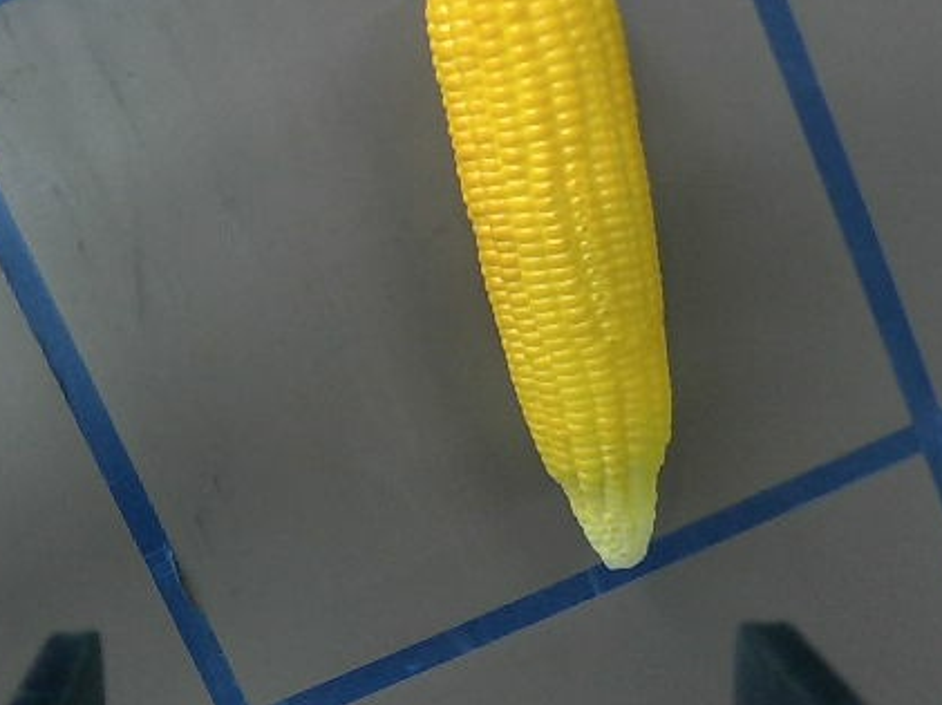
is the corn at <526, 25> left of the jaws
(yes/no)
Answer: No
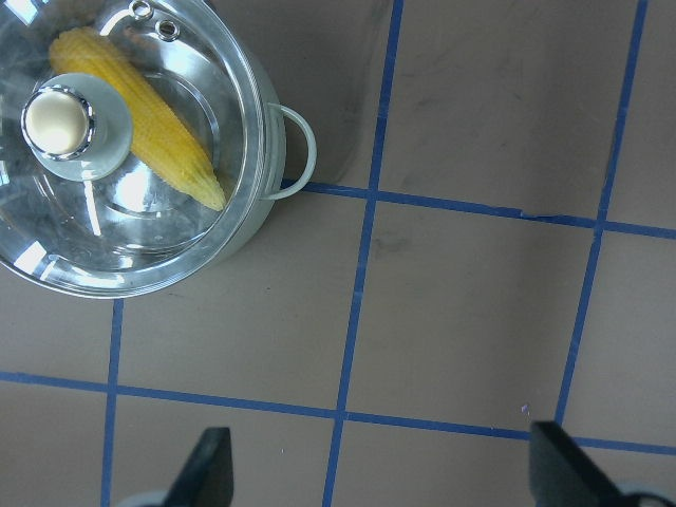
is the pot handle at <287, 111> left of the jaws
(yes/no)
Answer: Yes
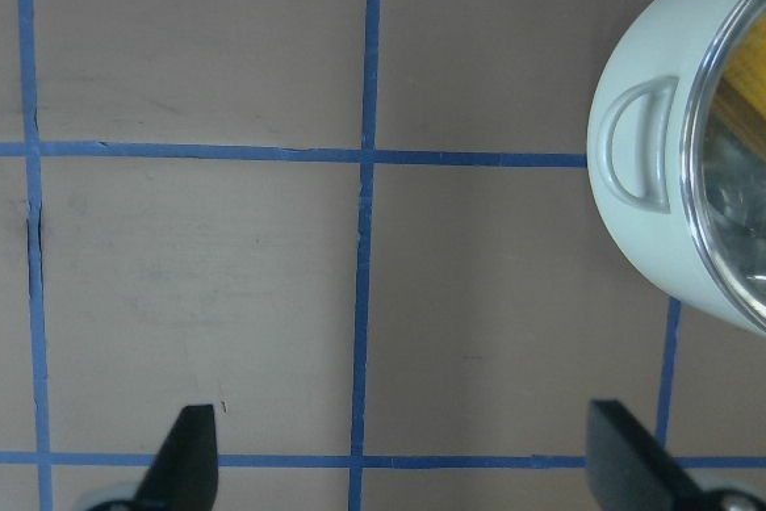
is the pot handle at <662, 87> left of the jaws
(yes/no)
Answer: No
